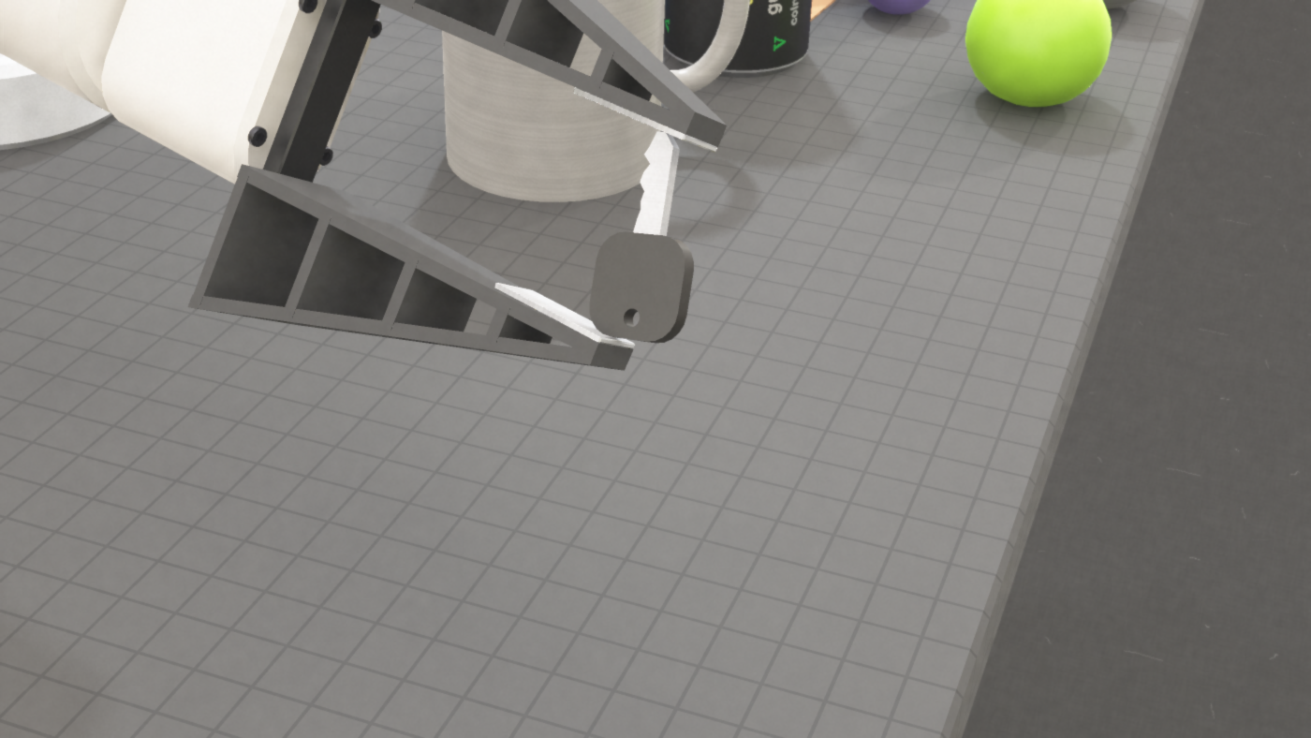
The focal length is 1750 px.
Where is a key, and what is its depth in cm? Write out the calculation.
Location: (645, 262)
Edges: (633, 339), (665, 133)
Apparent size = √((665 - 633)² + (339 - 133)²) = 208 px
True size ≈ 4.4 cm
Depth = focal length × true size / apparent size = 1750 × 4.4 / 208 = 37.0 cm
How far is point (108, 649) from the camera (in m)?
0.444
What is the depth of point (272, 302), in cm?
43.3
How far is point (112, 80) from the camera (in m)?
0.444
